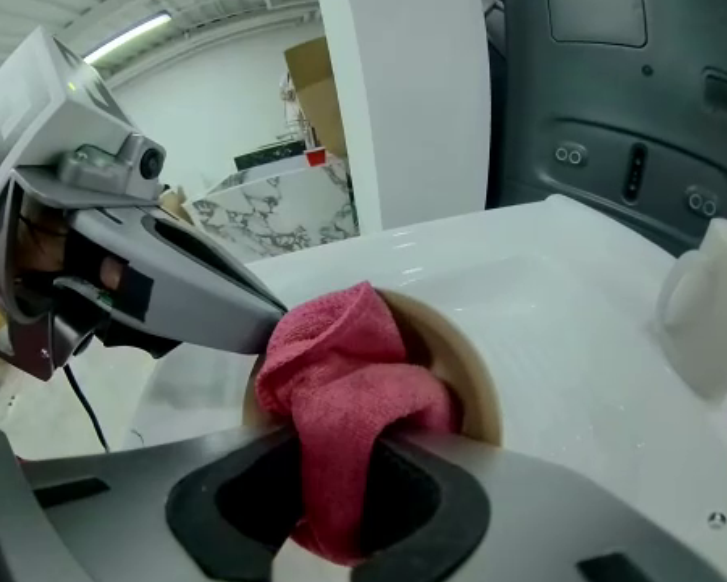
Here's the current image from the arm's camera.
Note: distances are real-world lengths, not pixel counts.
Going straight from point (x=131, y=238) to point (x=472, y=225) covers 28.0cm.
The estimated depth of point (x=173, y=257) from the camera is 8.0cm.
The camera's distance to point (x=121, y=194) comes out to 8.2cm.
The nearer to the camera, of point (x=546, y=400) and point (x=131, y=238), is point (x=131, y=238).
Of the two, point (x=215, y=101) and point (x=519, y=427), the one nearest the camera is point (x=519, y=427).
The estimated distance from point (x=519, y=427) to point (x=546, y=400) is 3.3cm.
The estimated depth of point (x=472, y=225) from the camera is 25.1cm.
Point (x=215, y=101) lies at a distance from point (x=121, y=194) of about 388.1cm.
